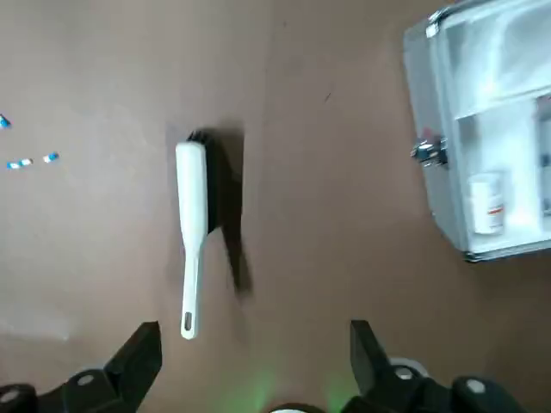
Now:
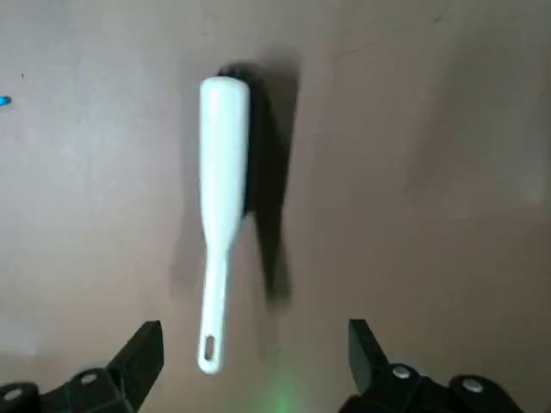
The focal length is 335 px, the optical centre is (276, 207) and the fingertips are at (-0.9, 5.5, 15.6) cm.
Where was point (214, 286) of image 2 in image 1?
[190, 278]
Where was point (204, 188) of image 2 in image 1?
[181, 214]
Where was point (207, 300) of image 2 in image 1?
[186, 287]
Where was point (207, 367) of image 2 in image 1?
[186, 335]
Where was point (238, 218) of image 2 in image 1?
[206, 233]
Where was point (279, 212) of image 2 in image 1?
[239, 228]
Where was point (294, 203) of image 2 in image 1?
[249, 222]
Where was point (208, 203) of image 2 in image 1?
[184, 223]
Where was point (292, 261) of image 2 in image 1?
[251, 264]
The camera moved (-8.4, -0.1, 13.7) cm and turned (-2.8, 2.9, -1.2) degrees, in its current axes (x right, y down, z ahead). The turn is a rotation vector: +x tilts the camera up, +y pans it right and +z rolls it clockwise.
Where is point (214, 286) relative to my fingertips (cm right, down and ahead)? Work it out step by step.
Same point in image 1: (190, 278)
Lens distortion: small
Corrected for the turn = (190, 278) rotated by (2.8, -2.9, 1.2) degrees = (171, 260)
Parallax in x = 171 - 214 = -43 px
Pixels from centre = 171 - 276 = -105 px
Depth = (focal length * move right - pixels from centre * move ahead) / parallax = (335 * (-8.4) - (-105) * 13.7) / (-43) = (-2814 - (-1438.5)) / (-43) = -1375.5 / (-43) = 32.0 cm
Right of the camera = (x - centre x) * depth / focal length = (214 - 276) * 32.0 / 335 = -5.9 cm
Down from the camera = (y - centre y) * depth / focal length = (286 - 207) * 32.0 / 335 = 7.5 cm
Offset = (right, down, depth) - fingertips = (-5.9, 7.5, 32.0) - (-0.9, 5.5, 15.6) = (-5.0, 2.0, 16.4) cm
Would closing now pinch that exact spot? no
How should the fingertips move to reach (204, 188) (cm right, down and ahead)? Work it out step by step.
Same point in image 1: (181, 214)
Lens distortion: small
Corrected for the turn = (181, 214) rotated by (2.8, -2.9, 1.2) degrees = (162, 195)
Parallax in x = 162 - 204 = -42 px
Pixels from centre = 162 - 276 = -114 px
Depth = (focal length * move right - pixels from centre * move ahead) / parallax = (335 * (-8.4) - (-114) * 13.7) / (-42) = (-2814 - (-1561.8)) / (-42) = -1252.2 / (-42) = 29.8 cm
Right of the camera = (x - centre x) * depth / focal length = (204 - 276) * 29.8 / 335 = -6.4 cm
Down from the camera = (y - centre y) * depth / focal length = (188 - 207) * 29.8 / 335 = -1.7 cm
Offset = (right, down, depth) - fingertips = (-6.4, -1.7, 29.8) - (-0.9, 5.5, 15.6) = (-5.5, -7.2, 14.2) cm
Would closing now pinch that exact spot? no
